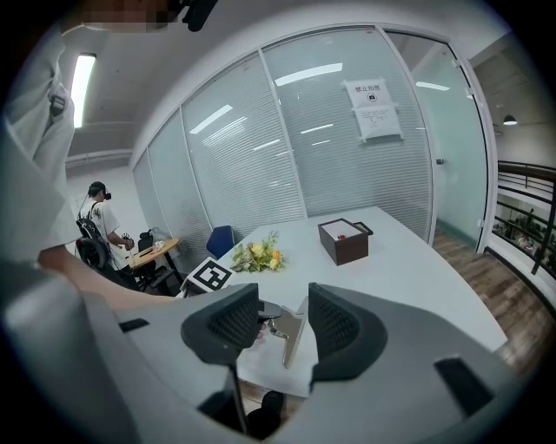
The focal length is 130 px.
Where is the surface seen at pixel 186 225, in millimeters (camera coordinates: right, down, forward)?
(-1363, 63, 1675)

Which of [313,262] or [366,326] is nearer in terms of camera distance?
[366,326]

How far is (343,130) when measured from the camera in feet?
2.565

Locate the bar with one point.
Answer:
(293, 334)

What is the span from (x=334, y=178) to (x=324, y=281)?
790 millimetres

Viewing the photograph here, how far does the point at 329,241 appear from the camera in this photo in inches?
18.41

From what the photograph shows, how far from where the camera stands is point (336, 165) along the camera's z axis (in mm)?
882

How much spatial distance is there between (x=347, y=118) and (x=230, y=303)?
1161 mm

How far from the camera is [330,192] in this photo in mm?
960

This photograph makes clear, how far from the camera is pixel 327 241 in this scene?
0.503 m

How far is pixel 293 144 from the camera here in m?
0.926

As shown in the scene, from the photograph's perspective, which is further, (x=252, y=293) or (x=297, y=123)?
(x=297, y=123)

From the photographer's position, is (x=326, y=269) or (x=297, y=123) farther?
(x=297, y=123)

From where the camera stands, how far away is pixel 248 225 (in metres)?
1.301

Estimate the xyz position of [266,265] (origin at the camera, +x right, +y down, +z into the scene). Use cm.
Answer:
(-5.8, 18.7, 53.5)

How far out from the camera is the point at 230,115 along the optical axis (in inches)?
38.56

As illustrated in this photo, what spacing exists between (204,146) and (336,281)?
62.69 inches

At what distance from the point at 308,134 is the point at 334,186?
0.435 metres
